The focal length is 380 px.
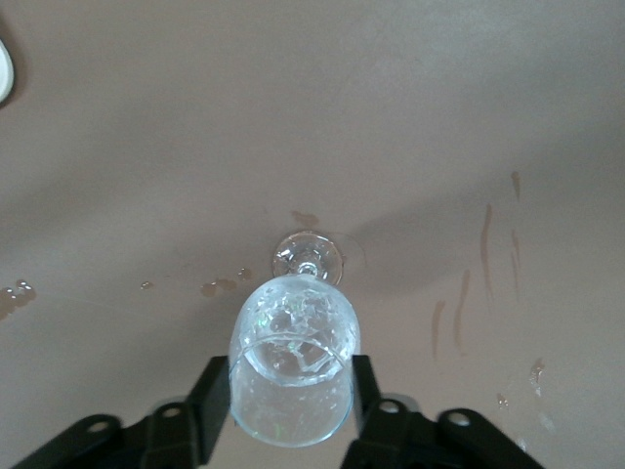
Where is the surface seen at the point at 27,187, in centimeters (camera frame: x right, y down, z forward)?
(-27.9, -4.8, 36.3)

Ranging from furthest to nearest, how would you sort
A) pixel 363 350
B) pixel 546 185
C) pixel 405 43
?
1. pixel 363 350
2. pixel 546 185
3. pixel 405 43

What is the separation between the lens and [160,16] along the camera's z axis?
32.3 cm

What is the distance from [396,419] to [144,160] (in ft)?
1.085

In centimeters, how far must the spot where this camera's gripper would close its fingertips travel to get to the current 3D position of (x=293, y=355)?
1.5

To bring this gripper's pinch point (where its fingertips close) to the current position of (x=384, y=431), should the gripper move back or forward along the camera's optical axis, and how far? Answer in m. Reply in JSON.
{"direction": "back", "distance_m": 0.062}

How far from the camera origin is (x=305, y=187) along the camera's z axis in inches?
13.95

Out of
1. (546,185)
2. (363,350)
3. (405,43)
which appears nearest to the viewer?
(405,43)

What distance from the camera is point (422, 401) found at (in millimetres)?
406

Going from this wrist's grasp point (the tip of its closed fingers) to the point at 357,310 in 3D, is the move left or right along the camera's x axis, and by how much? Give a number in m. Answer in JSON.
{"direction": "right", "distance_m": 0.054}

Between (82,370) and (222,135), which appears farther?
(82,370)

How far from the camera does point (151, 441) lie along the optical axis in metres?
0.099

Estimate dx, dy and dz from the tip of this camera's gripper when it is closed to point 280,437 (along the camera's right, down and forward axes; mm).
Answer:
(-5, 33, 10)

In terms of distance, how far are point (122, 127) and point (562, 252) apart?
1.414 feet

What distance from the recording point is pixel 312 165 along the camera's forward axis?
34.9cm

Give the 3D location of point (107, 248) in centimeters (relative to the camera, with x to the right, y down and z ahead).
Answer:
(-20.7, 1.3, 37.6)

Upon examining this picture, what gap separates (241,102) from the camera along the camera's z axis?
338mm

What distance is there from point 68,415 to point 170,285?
0.210 m

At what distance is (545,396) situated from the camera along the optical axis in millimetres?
398

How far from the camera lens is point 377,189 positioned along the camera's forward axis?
35.2cm

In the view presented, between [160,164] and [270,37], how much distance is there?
0.152 m

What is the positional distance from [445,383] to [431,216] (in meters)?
0.183

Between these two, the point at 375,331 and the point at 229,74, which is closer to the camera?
the point at 229,74

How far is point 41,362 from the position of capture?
16.20 inches

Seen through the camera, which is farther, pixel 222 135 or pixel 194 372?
pixel 194 372

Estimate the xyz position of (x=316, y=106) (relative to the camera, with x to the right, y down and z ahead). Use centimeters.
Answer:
(0.2, -11.6, 33.6)

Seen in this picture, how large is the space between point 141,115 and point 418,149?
25.5 cm
